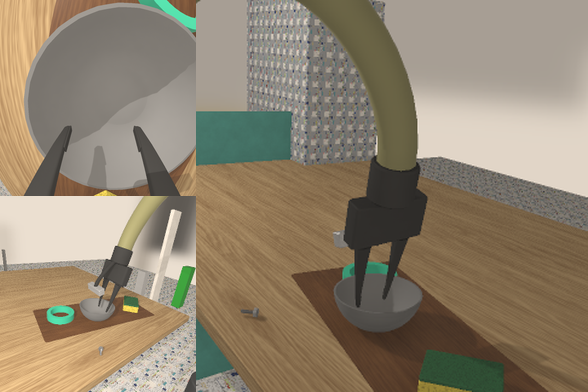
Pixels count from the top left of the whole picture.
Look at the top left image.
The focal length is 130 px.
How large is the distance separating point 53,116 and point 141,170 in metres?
0.093

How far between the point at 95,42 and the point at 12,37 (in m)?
0.094

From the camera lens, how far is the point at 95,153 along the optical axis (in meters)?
0.117

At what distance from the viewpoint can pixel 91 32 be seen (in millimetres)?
80

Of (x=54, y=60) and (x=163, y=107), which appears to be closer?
(x=54, y=60)

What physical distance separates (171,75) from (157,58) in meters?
0.021

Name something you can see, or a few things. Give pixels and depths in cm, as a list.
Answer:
- bowl (118, 92): 12.2 cm

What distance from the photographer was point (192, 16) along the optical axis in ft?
0.344

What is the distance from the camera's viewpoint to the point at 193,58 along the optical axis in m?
0.077

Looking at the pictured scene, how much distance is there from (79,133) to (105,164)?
1.52 inches

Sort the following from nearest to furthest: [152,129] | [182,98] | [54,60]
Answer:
[54,60] → [182,98] → [152,129]

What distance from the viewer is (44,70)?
7.9 cm

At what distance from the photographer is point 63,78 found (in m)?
0.101

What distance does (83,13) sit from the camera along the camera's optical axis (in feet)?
0.199

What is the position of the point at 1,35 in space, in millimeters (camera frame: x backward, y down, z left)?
(-108, -70, 110)

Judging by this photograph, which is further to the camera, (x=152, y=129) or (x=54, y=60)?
(x=152, y=129)

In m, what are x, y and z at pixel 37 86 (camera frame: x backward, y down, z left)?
(-0.079, -0.008, 0.039)

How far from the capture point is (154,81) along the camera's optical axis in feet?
0.387
